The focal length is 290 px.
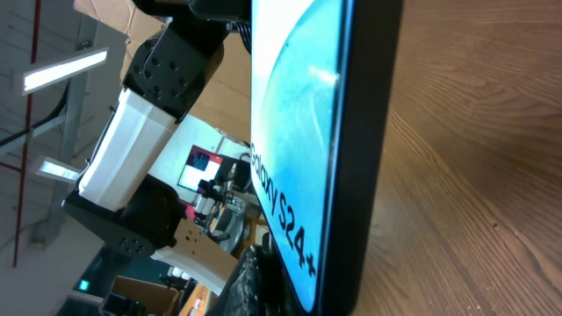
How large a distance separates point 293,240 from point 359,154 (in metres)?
0.029

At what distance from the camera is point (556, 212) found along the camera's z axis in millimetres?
273

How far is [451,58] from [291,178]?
1.895 ft

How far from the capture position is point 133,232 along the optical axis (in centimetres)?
36.2

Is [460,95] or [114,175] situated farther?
[460,95]

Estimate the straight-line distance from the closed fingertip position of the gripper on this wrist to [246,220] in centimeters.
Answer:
217.9

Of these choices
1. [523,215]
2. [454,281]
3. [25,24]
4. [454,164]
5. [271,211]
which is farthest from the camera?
[25,24]

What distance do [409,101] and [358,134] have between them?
23.88 inches

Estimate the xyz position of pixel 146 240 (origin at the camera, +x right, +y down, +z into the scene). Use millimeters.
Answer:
(-172, 109, 369)

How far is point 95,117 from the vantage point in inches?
140.75

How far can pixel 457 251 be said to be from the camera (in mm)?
349

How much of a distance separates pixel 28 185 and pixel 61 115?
0.955 meters

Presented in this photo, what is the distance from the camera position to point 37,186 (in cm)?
335.7

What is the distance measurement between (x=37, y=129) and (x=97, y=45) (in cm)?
107.5

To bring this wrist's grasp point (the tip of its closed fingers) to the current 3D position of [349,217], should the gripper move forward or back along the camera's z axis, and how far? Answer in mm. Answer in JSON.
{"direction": "back", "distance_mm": 50}

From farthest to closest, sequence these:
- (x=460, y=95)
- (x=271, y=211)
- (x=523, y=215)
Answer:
(x=460, y=95), (x=523, y=215), (x=271, y=211)

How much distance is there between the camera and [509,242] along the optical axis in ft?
0.983

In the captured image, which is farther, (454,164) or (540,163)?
(454,164)

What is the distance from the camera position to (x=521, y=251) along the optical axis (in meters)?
0.287

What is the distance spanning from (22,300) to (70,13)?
11.105ft

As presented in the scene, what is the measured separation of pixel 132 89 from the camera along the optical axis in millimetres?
254

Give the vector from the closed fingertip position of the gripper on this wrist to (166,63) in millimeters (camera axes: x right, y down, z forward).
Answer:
(-90, -110, 133)

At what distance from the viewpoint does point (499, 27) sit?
1.436 feet

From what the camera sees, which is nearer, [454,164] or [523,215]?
[523,215]

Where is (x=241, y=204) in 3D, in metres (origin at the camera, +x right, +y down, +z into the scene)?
(-0.348, 0.450, 2.654)

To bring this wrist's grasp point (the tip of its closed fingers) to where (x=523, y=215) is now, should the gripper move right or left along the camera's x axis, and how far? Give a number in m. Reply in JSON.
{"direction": "right", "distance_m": 0.260}

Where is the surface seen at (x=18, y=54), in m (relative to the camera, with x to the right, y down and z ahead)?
(-2.402, -0.943, 2.612)
